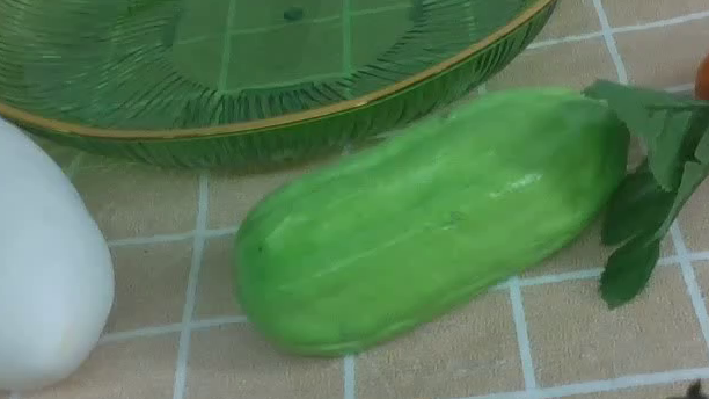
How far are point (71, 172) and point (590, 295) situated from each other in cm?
18.7

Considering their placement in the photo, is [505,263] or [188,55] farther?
[188,55]

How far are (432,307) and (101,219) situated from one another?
5.04 inches

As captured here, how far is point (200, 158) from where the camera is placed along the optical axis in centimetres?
33.3

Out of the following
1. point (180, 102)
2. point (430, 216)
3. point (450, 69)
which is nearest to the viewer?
point (430, 216)

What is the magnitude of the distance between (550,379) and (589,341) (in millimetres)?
16

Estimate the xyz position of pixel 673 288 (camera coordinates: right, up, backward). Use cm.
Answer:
(8.7, -2.4, -28.3)

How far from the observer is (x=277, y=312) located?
26.9 centimetres

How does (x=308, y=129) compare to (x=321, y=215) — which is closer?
(x=321, y=215)

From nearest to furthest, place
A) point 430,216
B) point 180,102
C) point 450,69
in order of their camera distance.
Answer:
1. point 430,216
2. point 450,69
3. point 180,102

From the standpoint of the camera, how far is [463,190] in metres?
0.27

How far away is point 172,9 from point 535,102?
0.21 metres

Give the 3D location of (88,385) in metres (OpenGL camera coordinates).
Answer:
(-0.075, -0.052, -0.299)

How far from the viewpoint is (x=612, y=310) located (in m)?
0.28

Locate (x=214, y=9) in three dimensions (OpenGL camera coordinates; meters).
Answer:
(-0.058, 0.079, -0.441)

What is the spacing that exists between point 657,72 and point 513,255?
0.11 metres

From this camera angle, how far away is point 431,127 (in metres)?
0.29

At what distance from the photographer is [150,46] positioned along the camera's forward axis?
42.7 cm

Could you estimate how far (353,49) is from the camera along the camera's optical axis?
40.2cm

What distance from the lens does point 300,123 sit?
0.31m

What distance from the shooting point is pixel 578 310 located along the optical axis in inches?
11.18

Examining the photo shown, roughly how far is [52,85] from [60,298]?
151mm

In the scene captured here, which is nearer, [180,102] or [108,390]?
[108,390]
